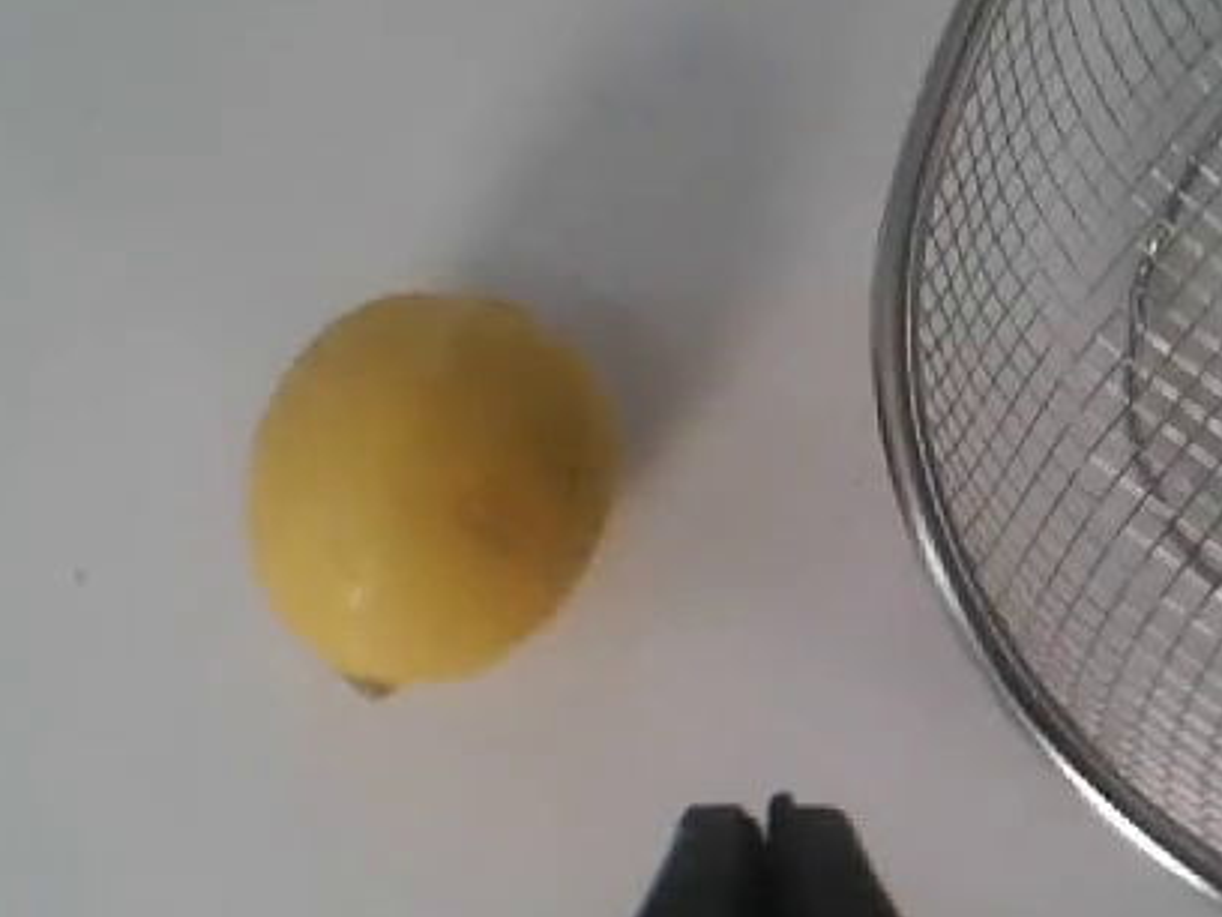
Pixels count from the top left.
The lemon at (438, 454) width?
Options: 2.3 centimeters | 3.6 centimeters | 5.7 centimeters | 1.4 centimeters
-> 5.7 centimeters
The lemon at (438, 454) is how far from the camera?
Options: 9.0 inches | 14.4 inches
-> 9.0 inches
